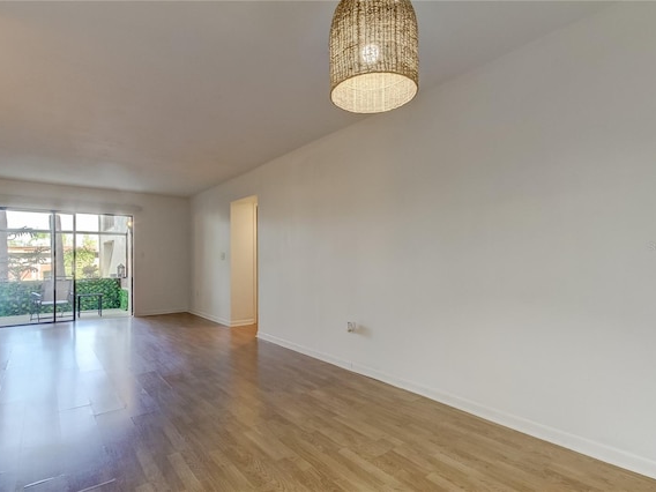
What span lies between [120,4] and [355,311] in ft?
10.5

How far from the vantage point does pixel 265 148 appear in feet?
15.6

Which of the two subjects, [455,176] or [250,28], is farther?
[455,176]

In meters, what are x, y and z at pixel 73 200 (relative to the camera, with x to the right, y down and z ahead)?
(-5.06, -0.91, 7.01)

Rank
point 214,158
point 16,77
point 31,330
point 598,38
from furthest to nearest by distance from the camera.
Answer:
point 31,330
point 214,158
point 16,77
point 598,38

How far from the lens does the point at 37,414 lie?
2.78 m

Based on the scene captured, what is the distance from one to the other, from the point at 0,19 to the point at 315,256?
11.1 ft

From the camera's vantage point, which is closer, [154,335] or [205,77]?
[205,77]

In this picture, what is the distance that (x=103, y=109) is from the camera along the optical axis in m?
3.40

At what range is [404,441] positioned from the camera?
241 centimetres

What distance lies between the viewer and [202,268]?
7.76m

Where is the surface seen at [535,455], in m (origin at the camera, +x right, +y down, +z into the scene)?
(1.27, 1.29, 2.24)

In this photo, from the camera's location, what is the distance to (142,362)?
4.25m

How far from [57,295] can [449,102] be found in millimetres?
7752

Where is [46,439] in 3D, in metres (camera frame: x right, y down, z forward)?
(-1.91, 1.31, 2.39)

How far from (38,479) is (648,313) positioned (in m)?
3.53

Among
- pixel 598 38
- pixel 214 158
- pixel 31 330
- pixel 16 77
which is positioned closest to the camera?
pixel 598 38

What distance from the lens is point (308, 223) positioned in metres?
4.65

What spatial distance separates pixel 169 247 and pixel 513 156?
24.7ft

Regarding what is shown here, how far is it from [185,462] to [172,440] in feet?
1.04

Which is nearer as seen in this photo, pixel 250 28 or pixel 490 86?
pixel 250 28

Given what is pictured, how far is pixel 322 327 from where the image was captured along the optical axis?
4402mm

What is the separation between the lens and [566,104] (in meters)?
2.39
